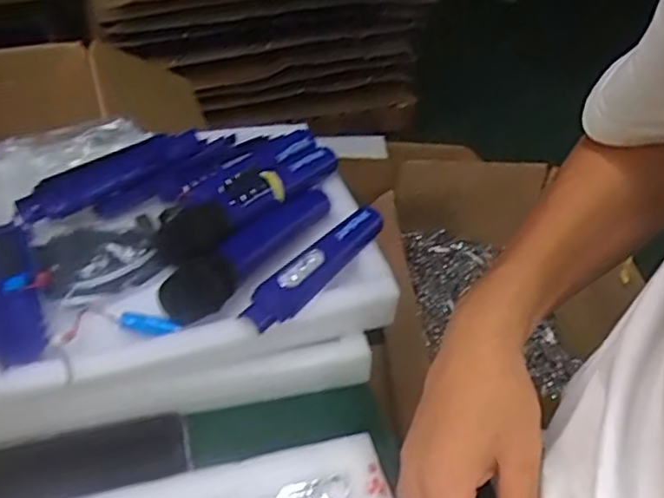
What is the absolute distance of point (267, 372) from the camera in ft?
1.726

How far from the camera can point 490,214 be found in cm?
116.9

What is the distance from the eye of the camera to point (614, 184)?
379 mm

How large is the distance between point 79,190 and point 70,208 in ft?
0.063

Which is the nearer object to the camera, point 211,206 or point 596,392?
point 596,392

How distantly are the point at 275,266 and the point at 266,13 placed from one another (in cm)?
162.9

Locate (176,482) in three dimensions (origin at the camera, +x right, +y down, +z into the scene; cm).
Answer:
(-11.2, 16.8, 44.7)

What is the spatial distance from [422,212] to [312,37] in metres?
1.205

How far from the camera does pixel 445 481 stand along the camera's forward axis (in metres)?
0.325

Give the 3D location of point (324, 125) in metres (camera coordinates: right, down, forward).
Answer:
(-0.029, -0.459, 2.314)

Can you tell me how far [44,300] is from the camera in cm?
50.4

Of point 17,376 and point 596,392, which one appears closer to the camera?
point 596,392

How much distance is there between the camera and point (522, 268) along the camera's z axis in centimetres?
36.2

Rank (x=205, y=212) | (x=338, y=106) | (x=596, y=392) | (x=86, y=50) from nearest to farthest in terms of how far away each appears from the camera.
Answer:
1. (x=596, y=392)
2. (x=205, y=212)
3. (x=86, y=50)
4. (x=338, y=106)

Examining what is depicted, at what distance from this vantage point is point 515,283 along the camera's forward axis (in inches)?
14.17

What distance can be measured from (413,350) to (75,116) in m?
0.907

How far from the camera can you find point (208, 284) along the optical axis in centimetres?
52.3

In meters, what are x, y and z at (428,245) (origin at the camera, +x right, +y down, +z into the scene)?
(0.176, -0.007, 1.138)

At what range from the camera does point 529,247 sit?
368mm

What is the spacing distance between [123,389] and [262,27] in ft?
5.637

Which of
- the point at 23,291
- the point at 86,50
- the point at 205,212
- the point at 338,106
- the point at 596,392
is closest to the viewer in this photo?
the point at 596,392

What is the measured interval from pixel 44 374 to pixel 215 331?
12.8 cm

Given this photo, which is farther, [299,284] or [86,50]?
[86,50]
